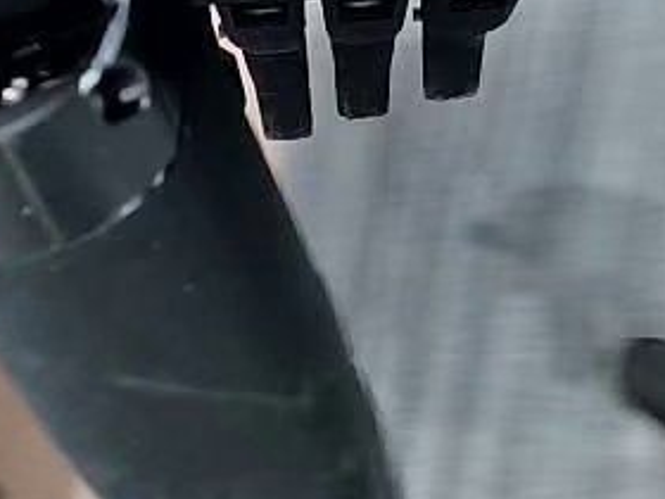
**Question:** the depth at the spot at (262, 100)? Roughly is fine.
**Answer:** Around 14 centimetres.

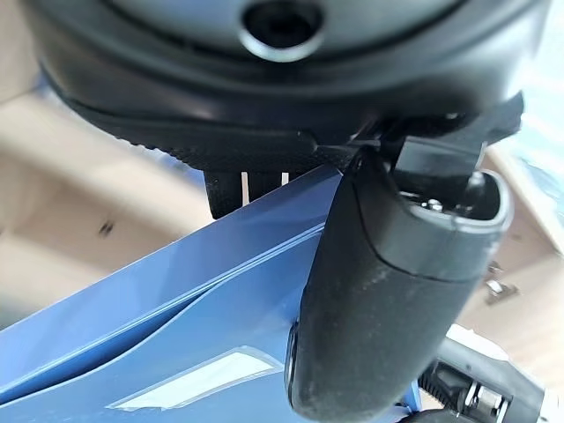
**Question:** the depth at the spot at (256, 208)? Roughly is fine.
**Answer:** Around 10 centimetres.

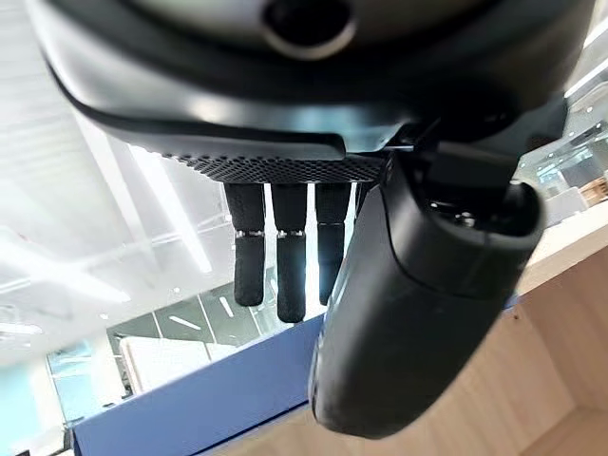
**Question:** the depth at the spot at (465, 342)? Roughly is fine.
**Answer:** Around 6 centimetres.

